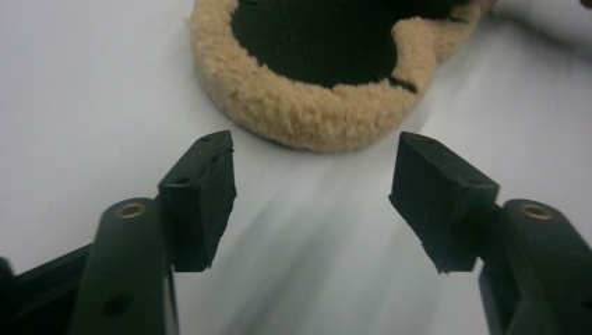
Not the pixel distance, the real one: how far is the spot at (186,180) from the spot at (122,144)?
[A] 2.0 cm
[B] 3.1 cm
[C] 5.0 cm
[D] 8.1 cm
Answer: [D] 8.1 cm
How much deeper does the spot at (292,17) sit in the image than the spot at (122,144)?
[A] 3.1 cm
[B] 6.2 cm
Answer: [A] 3.1 cm
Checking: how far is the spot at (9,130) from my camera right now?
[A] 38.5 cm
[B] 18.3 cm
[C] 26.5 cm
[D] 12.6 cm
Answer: [D] 12.6 cm
